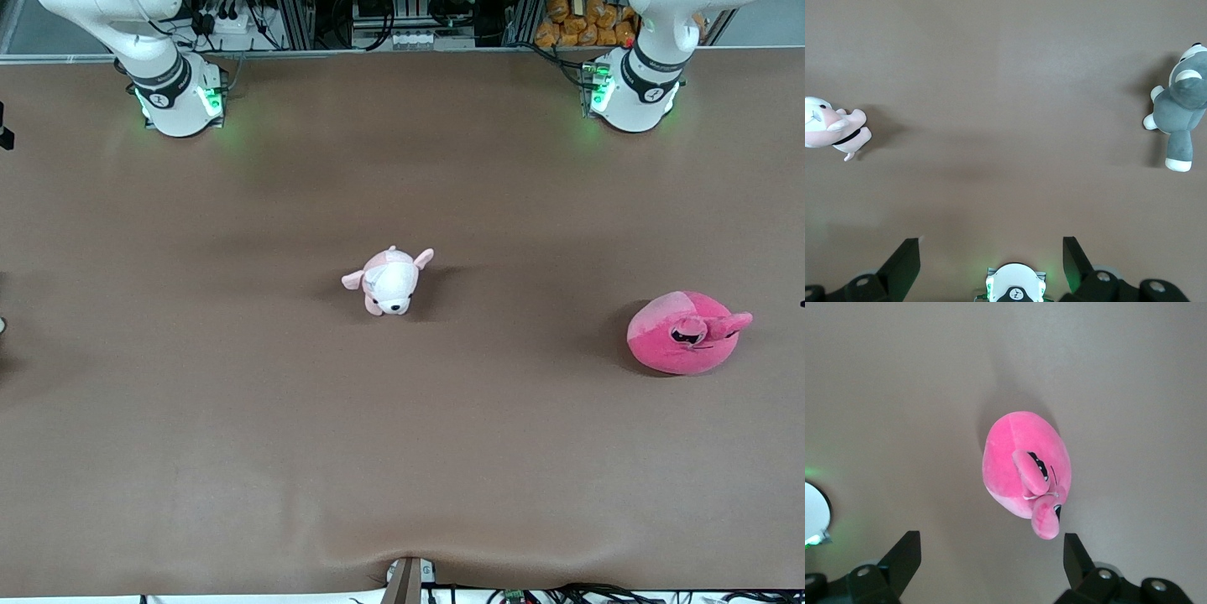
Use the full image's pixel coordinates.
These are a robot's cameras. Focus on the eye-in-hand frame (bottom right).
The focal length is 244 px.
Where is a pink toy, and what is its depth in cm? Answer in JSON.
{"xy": [1024, 465], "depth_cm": 29.4}
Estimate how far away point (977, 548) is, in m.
0.550
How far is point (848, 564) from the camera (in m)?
0.623
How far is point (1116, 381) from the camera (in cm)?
42.4
